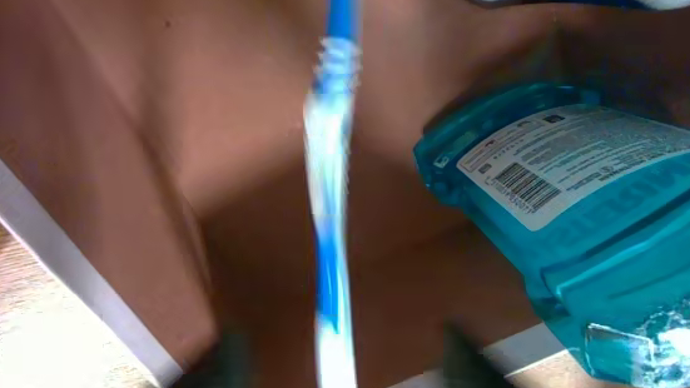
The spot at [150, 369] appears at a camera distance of 5.0 inches.
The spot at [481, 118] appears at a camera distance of 7.1 inches.
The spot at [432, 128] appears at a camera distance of 7.7 inches.
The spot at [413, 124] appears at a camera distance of 7.7 inches.
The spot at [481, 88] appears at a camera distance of 7.6 inches.
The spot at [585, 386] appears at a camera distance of 11.5 inches.
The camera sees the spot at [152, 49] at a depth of 6.6 inches.
